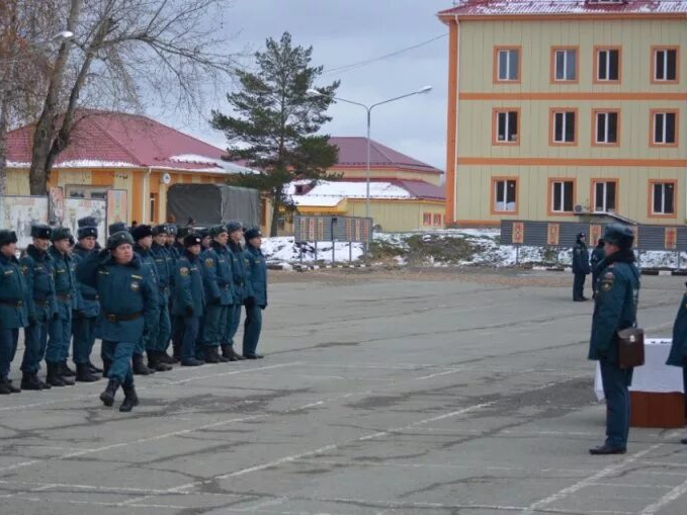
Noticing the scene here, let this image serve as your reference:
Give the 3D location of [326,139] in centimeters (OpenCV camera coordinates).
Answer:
(-98, -673, 7456)

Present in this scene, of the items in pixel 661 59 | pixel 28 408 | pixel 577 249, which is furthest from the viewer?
pixel 661 59

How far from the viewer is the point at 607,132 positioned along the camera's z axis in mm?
64725

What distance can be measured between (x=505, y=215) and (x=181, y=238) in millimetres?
48019

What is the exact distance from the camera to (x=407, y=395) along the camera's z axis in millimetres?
15554

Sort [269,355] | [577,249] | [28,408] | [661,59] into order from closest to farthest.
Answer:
1. [28,408]
2. [269,355]
3. [577,249]
4. [661,59]

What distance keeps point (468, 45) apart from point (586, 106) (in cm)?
649

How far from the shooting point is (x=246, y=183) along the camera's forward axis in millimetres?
71859

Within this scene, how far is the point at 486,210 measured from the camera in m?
66.0

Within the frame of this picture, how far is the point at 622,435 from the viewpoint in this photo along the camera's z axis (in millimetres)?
11409

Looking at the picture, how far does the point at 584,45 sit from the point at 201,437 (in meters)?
54.7

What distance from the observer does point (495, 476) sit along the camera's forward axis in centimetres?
1036

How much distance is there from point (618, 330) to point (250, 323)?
8887mm

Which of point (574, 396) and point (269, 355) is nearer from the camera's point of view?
point (574, 396)

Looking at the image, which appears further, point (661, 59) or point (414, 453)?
point (661, 59)

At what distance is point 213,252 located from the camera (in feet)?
62.2

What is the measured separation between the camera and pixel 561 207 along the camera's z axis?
6563 cm

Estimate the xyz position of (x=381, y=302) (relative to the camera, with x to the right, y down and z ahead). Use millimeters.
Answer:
(993, 1150, 33896)

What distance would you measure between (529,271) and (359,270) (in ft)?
22.9

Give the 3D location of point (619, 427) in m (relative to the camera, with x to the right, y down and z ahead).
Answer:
(2.39, 1.47, 11.39)

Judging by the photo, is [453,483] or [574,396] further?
[574,396]

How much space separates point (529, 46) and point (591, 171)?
688 cm

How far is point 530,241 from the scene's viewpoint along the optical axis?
5269 centimetres
